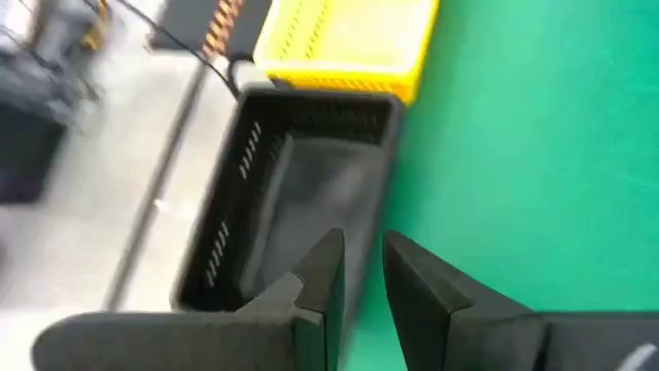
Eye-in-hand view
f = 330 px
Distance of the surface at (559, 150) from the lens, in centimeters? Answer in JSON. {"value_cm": 20.4}
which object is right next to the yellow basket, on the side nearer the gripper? the black basket
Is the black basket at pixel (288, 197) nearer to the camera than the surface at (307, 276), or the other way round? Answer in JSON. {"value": "surface at (307, 276)"}
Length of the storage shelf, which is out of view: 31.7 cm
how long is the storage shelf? The storage shelf is 31.7 cm long.
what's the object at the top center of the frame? a yellow plastic basket
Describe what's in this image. A wrist-camera view shows dark gripper fingers in front of an empty black basket, with a yellow basket behind it and a green surface on the right.
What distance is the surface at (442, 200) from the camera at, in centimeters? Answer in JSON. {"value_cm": 22.2}
